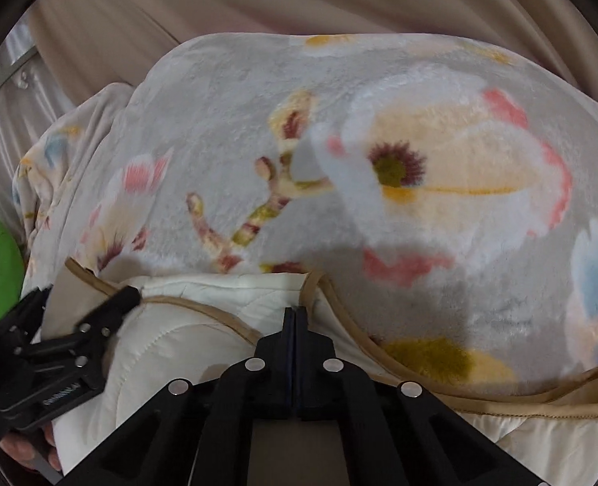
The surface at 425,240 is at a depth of 109 mm.
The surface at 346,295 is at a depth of 123 mm.
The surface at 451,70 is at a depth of 119 mm.
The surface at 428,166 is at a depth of 114 mm.
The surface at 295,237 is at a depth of 139 mm.
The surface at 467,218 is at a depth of 101 mm.
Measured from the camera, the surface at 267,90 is 181 mm away.
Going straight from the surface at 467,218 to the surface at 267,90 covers 181 mm.
